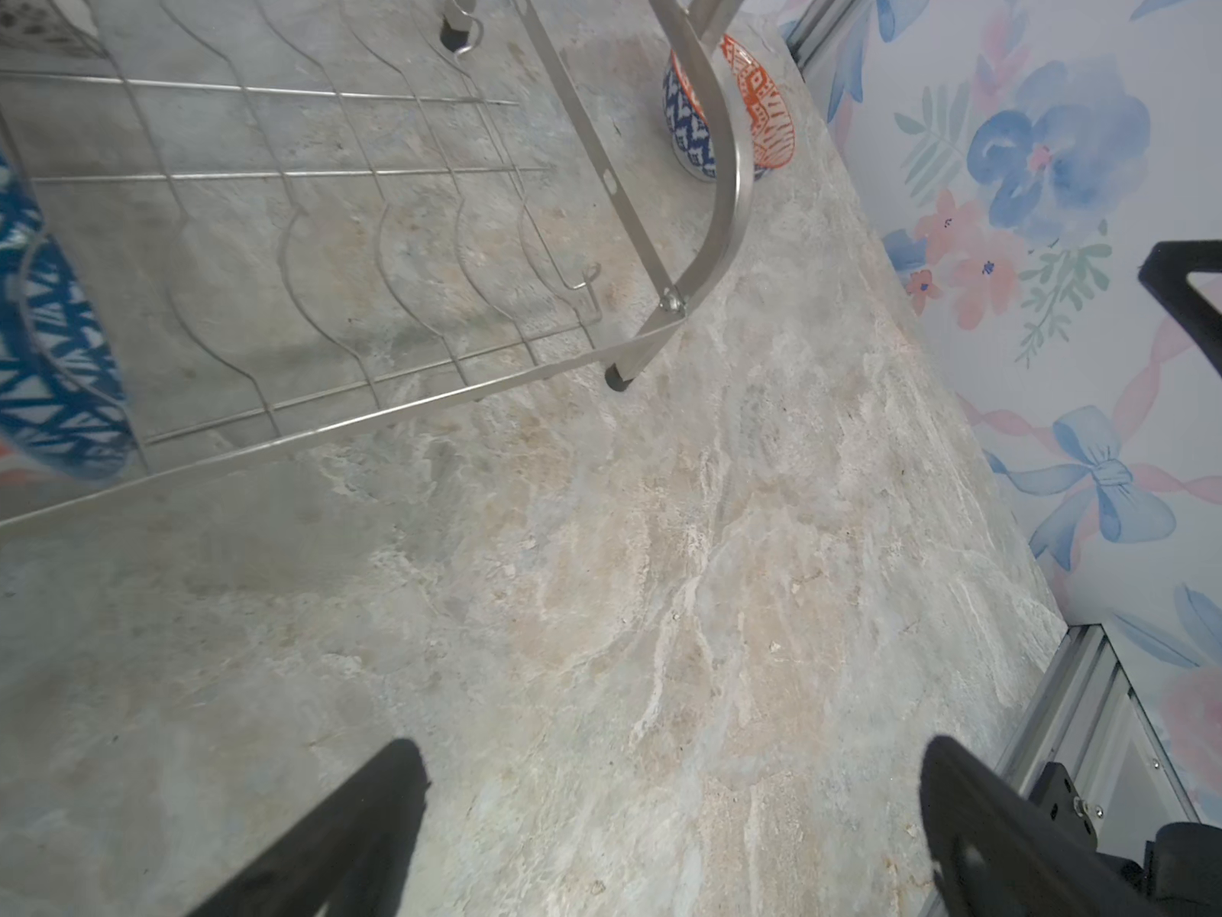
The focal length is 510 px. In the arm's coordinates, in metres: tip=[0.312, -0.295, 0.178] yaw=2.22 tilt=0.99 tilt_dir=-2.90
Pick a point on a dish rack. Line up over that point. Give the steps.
Dish rack: pixel (239, 278)
Where the gripper would land: (472, 735)
Gap right in the picture: about -0.125 m
Gap up in the picture: about 0.175 m
Picture right, in the arm's axes = (cos(yaw), sin(yaw)) = (cos(2.22), sin(2.22)) = (-0.605, 0.797)
Picture up, in the arm's axes = (-sin(yaw), cos(yaw)) = (-0.797, -0.605)
Move = gap right * picture right + gap up * picture up = -0.125 * (-0.605, 0.797) + 0.175 * (-0.797, -0.605) = (-0.064, -0.206) m
New position = tip + move = (0.312, -0.295) + (-0.064, -0.206) = (0.248, -0.501) m
Length of the move = sqrt((-0.064)^2 + (-0.206)^2) = 0.216 m
Lined up to begin with (within 0.02 m)? 0.216 >= 0.02, so no
